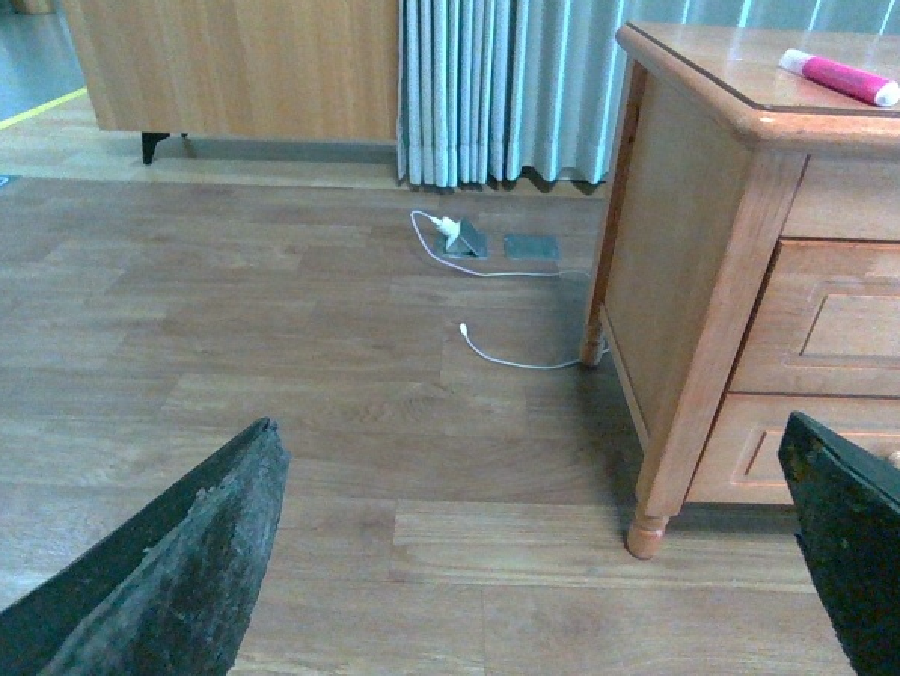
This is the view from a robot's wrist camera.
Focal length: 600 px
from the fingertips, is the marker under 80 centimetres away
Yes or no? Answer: yes
